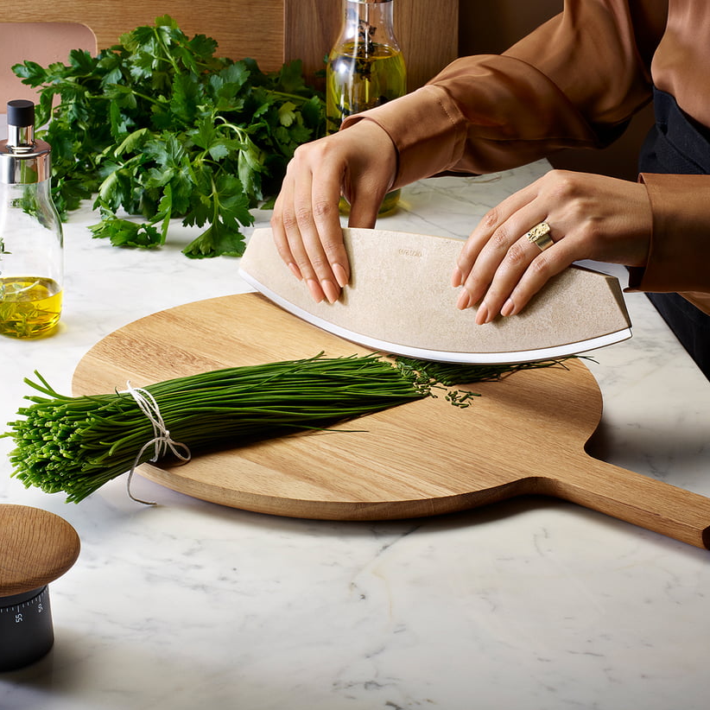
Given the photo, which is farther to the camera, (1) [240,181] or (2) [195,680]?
(1) [240,181]

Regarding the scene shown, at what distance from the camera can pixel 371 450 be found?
98 cm

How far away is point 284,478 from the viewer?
929mm

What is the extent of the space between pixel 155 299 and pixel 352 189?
0.87ft

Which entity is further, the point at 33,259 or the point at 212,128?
the point at 212,128

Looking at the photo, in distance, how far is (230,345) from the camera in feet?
3.78

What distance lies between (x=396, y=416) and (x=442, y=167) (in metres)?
0.48

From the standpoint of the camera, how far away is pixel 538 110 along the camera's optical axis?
146 cm

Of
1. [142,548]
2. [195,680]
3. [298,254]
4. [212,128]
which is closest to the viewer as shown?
[195,680]

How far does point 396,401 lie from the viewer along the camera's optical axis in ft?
3.47

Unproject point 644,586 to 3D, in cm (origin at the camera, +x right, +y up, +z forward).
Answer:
(22, -18, 86)

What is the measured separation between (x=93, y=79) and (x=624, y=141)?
989mm

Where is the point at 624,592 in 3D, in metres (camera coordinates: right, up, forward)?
(0.20, -0.18, 0.85)

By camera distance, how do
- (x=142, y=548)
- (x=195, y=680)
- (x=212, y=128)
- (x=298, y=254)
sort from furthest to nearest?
1. (x=212, y=128)
2. (x=298, y=254)
3. (x=142, y=548)
4. (x=195, y=680)

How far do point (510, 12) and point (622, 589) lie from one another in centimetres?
137

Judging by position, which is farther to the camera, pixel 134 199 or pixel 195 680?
pixel 134 199

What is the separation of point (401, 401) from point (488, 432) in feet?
0.31

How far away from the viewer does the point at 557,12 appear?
6.52 feet

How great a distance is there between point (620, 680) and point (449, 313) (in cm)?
42

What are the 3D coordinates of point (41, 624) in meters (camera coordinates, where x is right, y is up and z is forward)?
(-0.21, -0.18, 0.75)

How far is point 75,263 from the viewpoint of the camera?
4.61 ft

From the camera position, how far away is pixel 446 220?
63.0 inches

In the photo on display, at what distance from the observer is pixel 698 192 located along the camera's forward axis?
1057 millimetres
